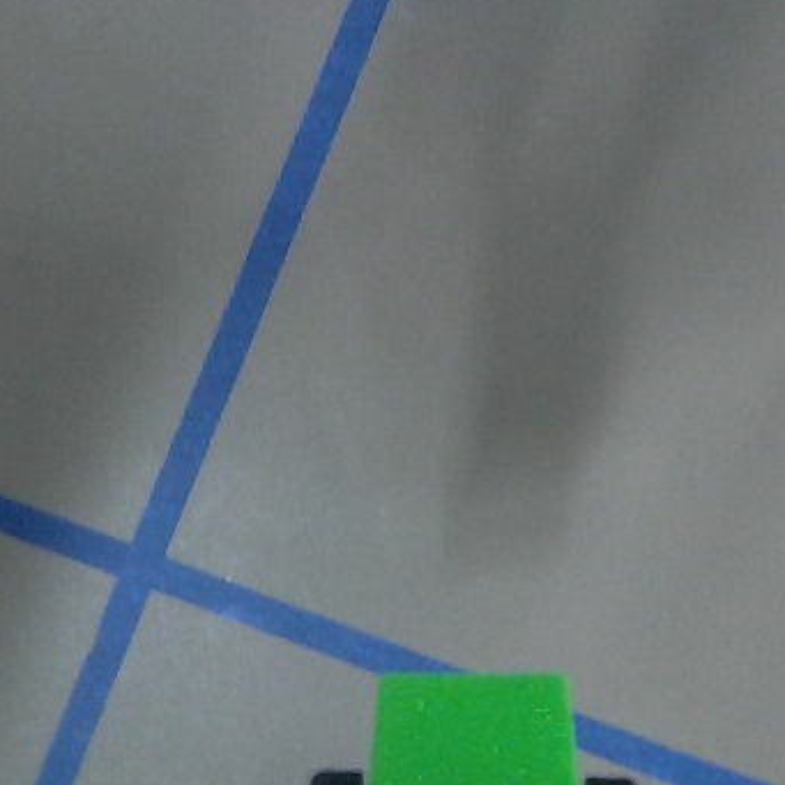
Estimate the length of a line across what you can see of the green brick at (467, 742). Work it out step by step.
Actual size ≈ 3.1 cm
Opposite edges: (374, 742), (576, 742)
Size in pixels = 576 − 374 = 202 px
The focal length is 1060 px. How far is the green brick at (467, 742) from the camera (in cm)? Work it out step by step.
Distance from the camera = focal length × actual size / size in pixels = 1060 × 3.1 / 202 = 16.3 cm
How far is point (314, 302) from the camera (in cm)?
30.0
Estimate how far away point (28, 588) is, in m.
0.303
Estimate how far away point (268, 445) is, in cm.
30.4
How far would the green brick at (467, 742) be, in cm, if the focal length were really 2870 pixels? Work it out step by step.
Distance from the camera = focal length × actual size / size in pixels = 2870 × 3.1 / 202 = 44.0 cm
